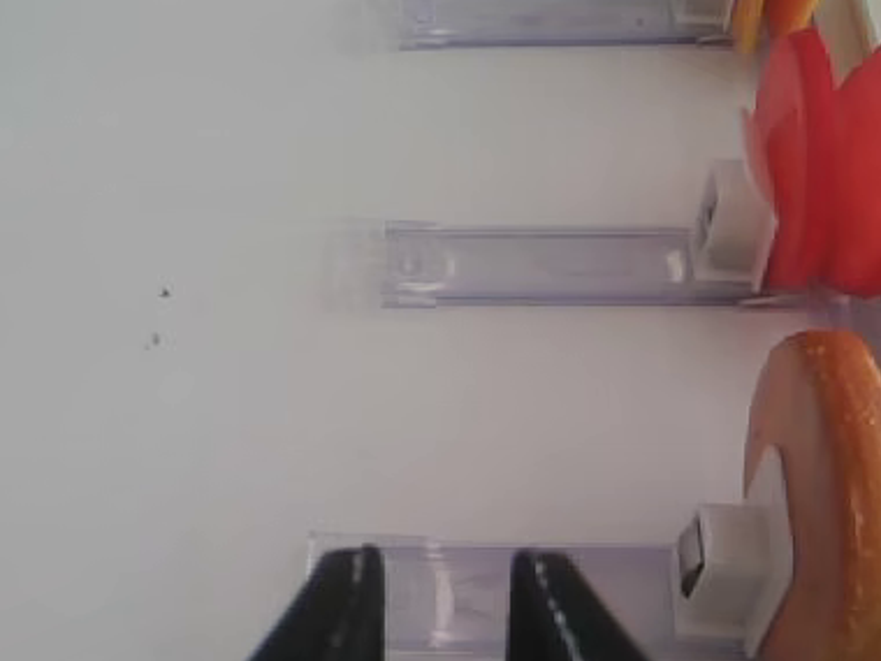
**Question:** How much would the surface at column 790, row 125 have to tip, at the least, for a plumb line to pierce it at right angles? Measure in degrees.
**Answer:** 82°

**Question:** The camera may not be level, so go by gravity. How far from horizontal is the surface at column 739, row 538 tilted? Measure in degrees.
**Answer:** 7°

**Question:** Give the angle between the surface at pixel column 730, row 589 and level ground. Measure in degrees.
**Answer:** 84°

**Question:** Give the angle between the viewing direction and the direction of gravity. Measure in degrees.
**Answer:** 36°

